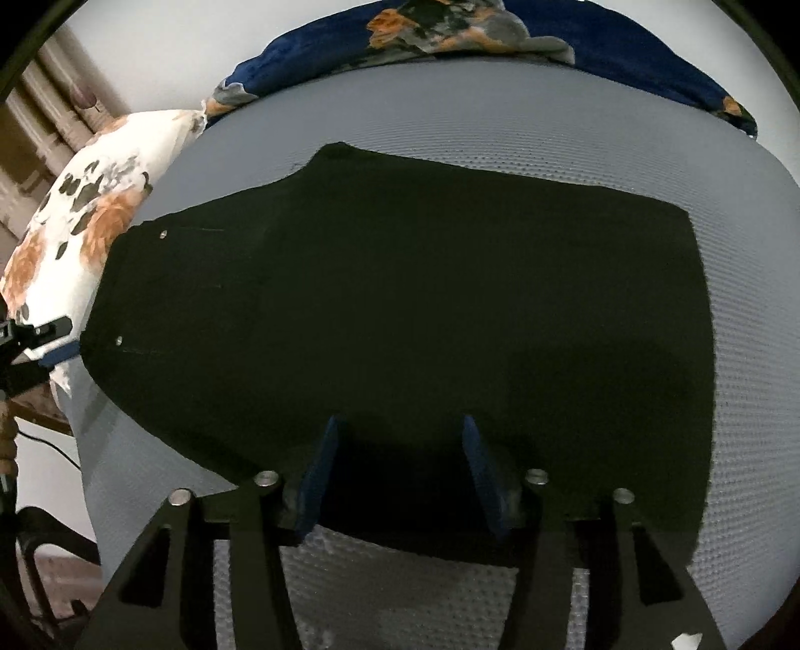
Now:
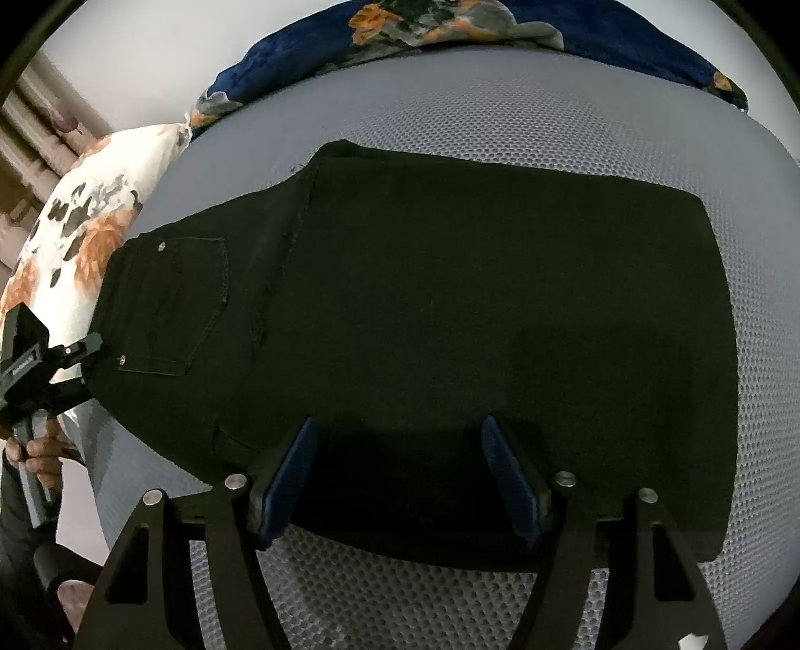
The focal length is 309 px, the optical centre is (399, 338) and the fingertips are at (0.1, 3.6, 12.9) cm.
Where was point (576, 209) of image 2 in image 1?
[560, 216]
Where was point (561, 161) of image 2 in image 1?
[555, 171]
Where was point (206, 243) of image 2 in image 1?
[205, 233]
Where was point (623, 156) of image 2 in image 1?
[616, 169]
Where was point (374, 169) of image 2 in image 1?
[372, 169]
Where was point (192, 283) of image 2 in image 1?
[191, 267]
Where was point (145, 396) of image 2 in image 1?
[141, 378]
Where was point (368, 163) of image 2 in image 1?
[366, 163]
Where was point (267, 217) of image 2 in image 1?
[265, 212]
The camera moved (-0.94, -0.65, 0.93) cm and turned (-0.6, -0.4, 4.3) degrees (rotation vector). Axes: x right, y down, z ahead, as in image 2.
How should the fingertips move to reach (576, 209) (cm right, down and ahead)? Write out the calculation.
Same point in image 1: (560, 216)
Lens distortion: too large to triangulate
Depth ≈ 14.2 cm
Right of the camera ≈ 9.9 cm
Down from the camera ≈ -7.3 cm
Offset = (right, down, depth) - fingertips = (9.9, -7.3, 14.2) - (0.1, 3.6, 12.9) = (9.8, -10.9, 1.3) cm
If I closed now, would that point be between the fingertips? no
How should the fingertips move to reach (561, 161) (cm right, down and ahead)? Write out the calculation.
Same point in image 1: (555, 171)
Lens distortion: too large to triangulate
Depth ≈ 16.5 cm
Right of the camera ≈ 11.1 cm
Down from the camera ≈ -12.2 cm
Offset = (right, down, depth) - fingertips = (11.1, -12.2, 16.5) - (0.1, 3.6, 12.9) = (11.0, -15.8, 3.6) cm
If I closed now, would that point be between the fingertips? no
